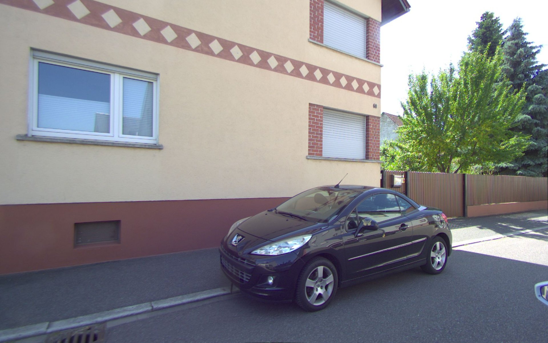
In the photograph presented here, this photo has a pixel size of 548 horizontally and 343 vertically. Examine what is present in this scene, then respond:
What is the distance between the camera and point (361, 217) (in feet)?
12.0

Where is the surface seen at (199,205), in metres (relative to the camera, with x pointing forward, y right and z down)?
(5.57, -1.52, 0.61)

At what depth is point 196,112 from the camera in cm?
551

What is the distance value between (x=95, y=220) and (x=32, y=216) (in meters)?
0.81

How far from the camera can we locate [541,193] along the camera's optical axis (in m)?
15.6

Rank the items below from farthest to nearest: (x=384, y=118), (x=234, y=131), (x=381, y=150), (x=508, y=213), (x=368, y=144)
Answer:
1. (x=384, y=118)
2. (x=381, y=150)
3. (x=508, y=213)
4. (x=368, y=144)
5. (x=234, y=131)

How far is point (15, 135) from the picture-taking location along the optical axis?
13.3 feet

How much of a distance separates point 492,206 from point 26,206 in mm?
15605

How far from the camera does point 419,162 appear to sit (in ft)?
42.2

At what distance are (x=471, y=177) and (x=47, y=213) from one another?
13670 millimetres

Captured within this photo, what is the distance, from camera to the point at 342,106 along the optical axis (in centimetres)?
774

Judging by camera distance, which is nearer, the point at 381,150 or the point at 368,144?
the point at 368,144

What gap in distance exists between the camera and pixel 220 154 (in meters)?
5.79

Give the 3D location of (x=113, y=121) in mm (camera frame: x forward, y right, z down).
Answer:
(4857, -2816, -873)

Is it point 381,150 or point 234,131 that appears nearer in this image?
point 234,131

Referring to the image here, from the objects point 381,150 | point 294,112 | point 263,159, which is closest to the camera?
point 263,159

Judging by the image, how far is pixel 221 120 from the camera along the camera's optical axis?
5.80m

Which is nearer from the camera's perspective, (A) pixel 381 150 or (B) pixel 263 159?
(B) pixel 263 159

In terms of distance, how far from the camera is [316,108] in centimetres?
719

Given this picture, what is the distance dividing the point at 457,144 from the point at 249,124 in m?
10.8

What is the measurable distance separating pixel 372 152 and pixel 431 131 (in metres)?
5.67

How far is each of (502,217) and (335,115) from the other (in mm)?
8238

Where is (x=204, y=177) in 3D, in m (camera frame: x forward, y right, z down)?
(5.58, -1.43, 0.07)
